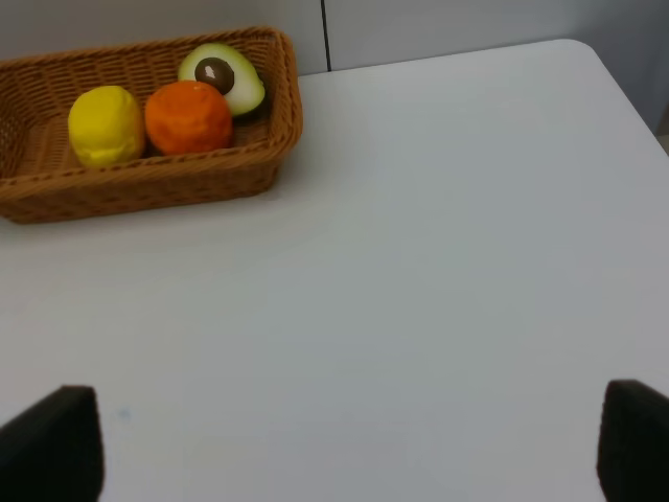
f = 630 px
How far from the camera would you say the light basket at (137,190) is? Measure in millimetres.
It's 514 mm away.
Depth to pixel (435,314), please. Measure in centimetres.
The camera is 45.1 cm from pixel (435,314).
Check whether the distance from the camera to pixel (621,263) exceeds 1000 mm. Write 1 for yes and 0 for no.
0
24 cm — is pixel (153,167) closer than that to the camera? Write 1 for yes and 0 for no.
0
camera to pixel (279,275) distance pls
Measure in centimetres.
I'd say 48.9 cm.
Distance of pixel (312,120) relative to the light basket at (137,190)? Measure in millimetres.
My estimate is 190 mm.
